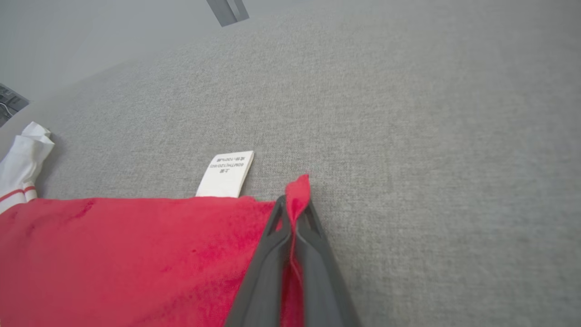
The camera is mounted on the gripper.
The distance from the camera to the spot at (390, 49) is 144 mm.
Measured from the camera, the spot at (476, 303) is 72 mm away.
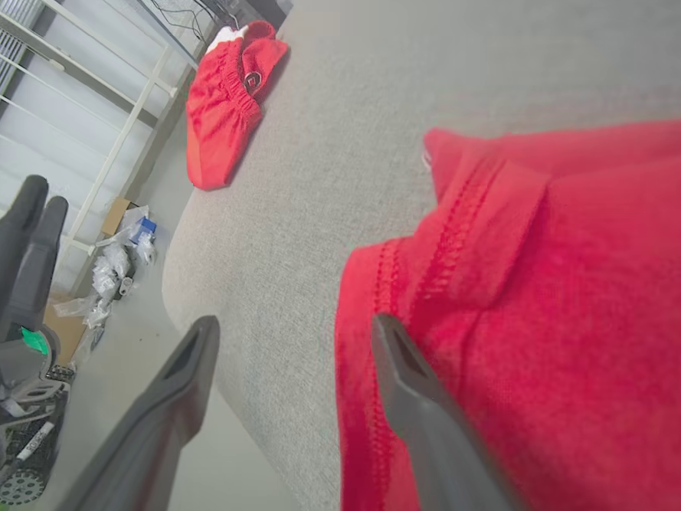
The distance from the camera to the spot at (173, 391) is 73 mm.
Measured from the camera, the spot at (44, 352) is 188 mm away.
